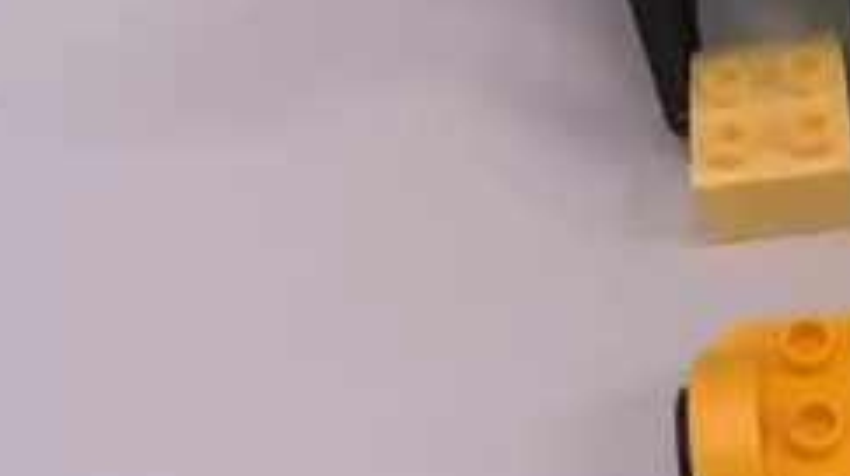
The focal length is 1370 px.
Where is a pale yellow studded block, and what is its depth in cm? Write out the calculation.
Position in the image: (771, 110)
Opposite edges: (760, 47), (780, 231)
Size in pixels = √((780 - 760)² + (231 - 47)²) = 185 px
Physical size ≈ 4.0 cm
Distance = focal length × physical size / size in pixels = 1370 × 4.0 / 185 = 29.6 cm
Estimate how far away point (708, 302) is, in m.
0.272
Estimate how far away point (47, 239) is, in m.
0.335
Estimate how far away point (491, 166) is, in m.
0.311
